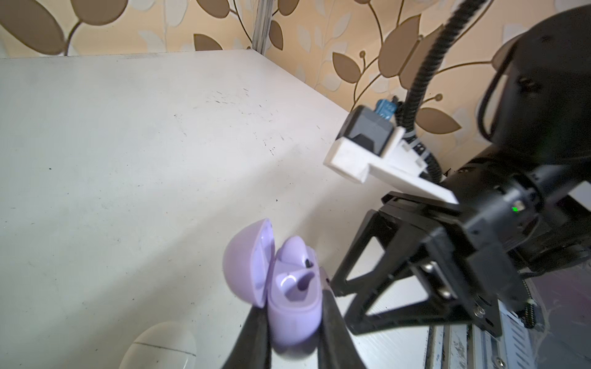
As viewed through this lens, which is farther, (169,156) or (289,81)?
(289,81)

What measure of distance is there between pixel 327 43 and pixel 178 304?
27.57 inches

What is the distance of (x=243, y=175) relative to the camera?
0.32 m

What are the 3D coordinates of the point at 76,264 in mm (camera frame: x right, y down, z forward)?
(-199, 69, 187)

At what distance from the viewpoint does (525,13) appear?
39.9cm

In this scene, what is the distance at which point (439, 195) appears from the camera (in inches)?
5.53

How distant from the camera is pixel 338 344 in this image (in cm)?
6.5

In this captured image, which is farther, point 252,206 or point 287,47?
point 287,47

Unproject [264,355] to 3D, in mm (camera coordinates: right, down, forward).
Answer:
(-10, 52, 66)

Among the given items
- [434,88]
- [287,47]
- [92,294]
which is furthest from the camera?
[287,47]

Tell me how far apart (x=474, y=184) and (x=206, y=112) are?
16.07 inches

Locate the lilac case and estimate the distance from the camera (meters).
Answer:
[288,316], 0.068 meters

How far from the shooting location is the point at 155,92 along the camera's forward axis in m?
0.39

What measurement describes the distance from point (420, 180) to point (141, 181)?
304 millimetres

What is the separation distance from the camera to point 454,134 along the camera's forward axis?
0.54 metres

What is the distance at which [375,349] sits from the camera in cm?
21.8

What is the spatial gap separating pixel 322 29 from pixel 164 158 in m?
0.58

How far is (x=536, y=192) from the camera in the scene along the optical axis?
0.464 ft
